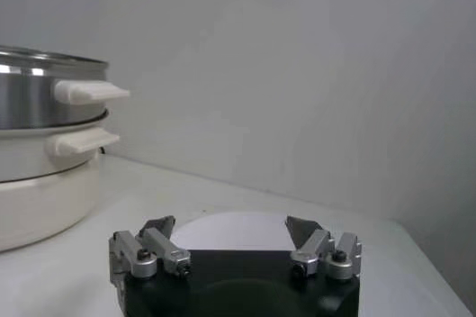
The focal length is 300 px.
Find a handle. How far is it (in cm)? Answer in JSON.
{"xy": [75, 92], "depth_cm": 31.1}
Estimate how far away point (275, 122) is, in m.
0.59
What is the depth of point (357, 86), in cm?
53.6
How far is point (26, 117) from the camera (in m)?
0.30
